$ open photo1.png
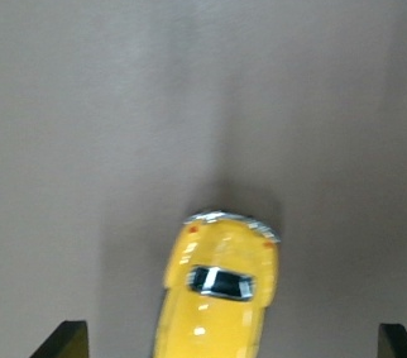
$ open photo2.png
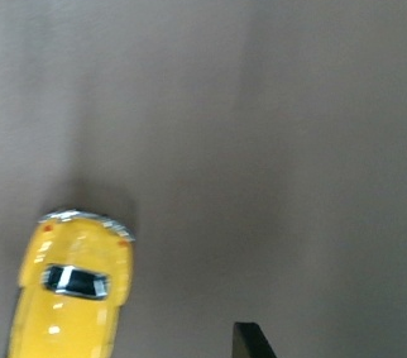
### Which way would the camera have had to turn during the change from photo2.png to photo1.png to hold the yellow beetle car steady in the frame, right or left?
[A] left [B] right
B

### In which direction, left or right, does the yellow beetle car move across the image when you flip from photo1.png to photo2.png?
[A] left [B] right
A

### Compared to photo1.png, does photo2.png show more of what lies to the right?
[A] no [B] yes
B

